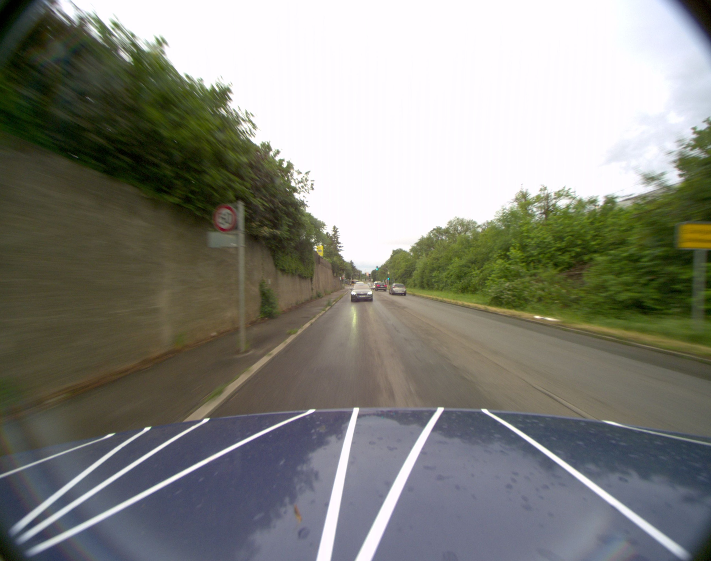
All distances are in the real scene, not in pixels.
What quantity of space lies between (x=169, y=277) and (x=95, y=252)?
1.53 m

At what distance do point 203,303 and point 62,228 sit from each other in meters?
3.29

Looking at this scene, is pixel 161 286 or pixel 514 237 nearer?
pixel 161 286

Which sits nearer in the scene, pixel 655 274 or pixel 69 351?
pixel 69 351

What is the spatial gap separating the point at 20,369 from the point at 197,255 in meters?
3.86

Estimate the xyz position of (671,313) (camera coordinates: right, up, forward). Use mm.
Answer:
(9906, -939, 7858)

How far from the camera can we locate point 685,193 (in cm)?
736

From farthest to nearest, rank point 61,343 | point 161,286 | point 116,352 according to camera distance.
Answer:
point 161,286 → point 116,352 → point 61,343

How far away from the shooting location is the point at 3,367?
2836mm

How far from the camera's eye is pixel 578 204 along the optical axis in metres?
17.5

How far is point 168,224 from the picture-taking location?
5553 millimetres

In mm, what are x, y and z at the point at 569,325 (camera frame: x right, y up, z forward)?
(7215, -1437, 8486)

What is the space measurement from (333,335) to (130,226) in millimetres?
5511

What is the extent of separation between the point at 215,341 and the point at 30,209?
4270 millimetres

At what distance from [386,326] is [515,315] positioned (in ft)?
20.6

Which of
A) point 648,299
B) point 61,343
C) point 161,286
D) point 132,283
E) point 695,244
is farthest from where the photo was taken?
point 648,299

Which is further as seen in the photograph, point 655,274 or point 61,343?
point 655,274

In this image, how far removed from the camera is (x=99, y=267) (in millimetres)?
3998

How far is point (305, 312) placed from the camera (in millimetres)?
13400

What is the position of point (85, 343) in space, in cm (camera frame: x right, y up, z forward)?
(-403, -90, 371)

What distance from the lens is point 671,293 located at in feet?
27.5

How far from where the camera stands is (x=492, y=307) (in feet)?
46.2

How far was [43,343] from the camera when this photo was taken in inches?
127
